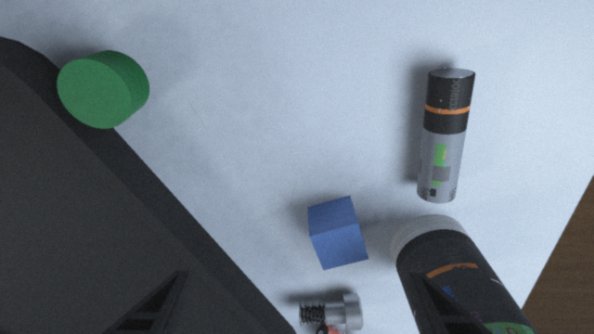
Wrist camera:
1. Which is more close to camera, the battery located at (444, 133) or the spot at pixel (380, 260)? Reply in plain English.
Comparing the battery located at (444, 133) with the spot at pixel (380, 260), the nearer to the camera is the battery located at (444, 133).
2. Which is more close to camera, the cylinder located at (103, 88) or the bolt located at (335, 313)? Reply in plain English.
Comparing the cylinder located at (103, 88) with the bolt located at (335, 313), the nearer to the camera is the cylinder.
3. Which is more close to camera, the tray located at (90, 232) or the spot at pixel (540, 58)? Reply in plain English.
Comparing the tray located at (90, 232) with the spot at pixel (540, 58), the nearer to the camera is the spot at pixel (540, 58).
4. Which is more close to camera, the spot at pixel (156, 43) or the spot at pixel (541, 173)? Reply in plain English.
Comparing the spot at pixel (156, 43) with the spot at pixel (541, 173), the nearer to the camera is the spot at pixel (156, 43).
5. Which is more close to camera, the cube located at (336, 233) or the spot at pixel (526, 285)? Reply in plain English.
Comparing the cube located at (336, 233) with the spot at pixel (526, 285), the nearer to the camera is the cube located at (336, 233).
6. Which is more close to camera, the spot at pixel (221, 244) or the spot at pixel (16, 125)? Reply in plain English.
Comparing the spot at pixel (221, 244) with the spot at pixel (16, 125), the nearer to the camera is the spot at pixel (16, 125).
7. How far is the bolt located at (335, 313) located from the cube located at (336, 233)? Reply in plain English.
The vector from the bolt located at (335, 313) to the cube located at (336, 233) has a length of 0.082 m.
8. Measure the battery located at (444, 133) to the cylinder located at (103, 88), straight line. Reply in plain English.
In the real scene, the battery located at (444, 133) and the cylinder located at (103, 88) are separated by 0.162 m, point to point.
